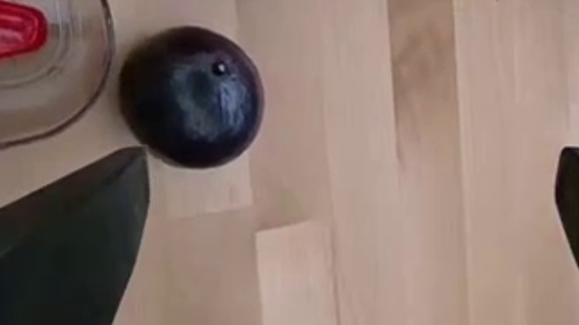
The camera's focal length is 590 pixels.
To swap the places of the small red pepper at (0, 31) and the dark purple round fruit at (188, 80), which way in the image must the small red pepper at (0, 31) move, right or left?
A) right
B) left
A
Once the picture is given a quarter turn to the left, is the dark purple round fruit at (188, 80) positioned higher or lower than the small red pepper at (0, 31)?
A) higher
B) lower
A
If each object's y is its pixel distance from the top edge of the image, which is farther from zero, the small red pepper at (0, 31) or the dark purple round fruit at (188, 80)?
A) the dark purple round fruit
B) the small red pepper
A
